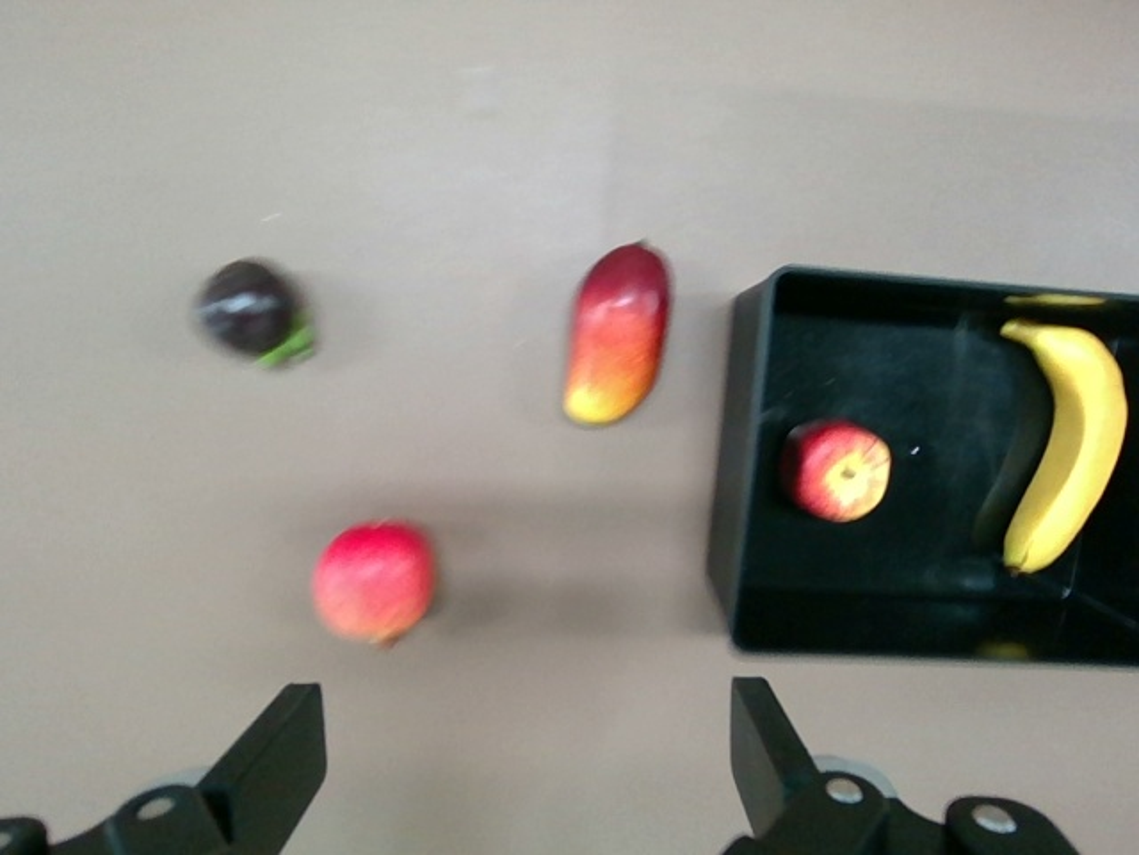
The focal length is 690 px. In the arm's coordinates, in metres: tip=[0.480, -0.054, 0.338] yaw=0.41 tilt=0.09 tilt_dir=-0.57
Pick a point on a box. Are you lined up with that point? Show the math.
Box: at (739, 480)
Where the gripper would land: (535, 442)
Offset right in the image ≈ 0.128 m
Offset up in the image ≈ -0.015 m
Image right, in the arm's axes = (cos(yaw), sin(yaw)) = (cos(0.41), sin(0.41)) = (0.917, 0.399)
Image up, in the arm's axes = (-sin(yaw), cos(yaw)) = (-0.399, 0.917)
Move = offset right × image right + offset up × image up = 0.128 × (0.917, 0.399) + (-0.015) × (-0.399, 0.917) = (0.123, 0.037) m
New position = tip + move = (0.480, -0.054) + (0.123, 0.037) = (0.603, -0.017) m
Distance to move = √(0.123² + 0.037²) = 0.128 m
Lined up (within 0.02 m)? 0.128 ≥ 0.02, so no
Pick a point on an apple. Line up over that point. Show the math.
Apple: at (839, 471)
Where the gripper would land: (535, 442)
Offset right in the image ≈ 0.201 m
Offset up in the image ≈ -0.015 m
Image right, in the arm's axes = (cos(yaw), sin(yaw)) = (cos(0.41), sin(0.41)) = (0.917, 0.399)
Image up, in the arm's axes = (-sin(yaw), cos(yaw)) = (-0.399, 0.917)
Move = offset right × image right + offset up × image up = 0.201 × (0.917, 0.399) + (-0.015) × (-0.399, 0.917) = (0.190, 0.066) m
New position = tip + move = (0.480, -0.054) + (0.190, 0.066) = (0.670, 0.012) m
Distance to move = √(0.190² + 0.066²) = 0.201 m
Lined up before moving (within 0.02 m)? 0.201 ≥ 0.02, so no
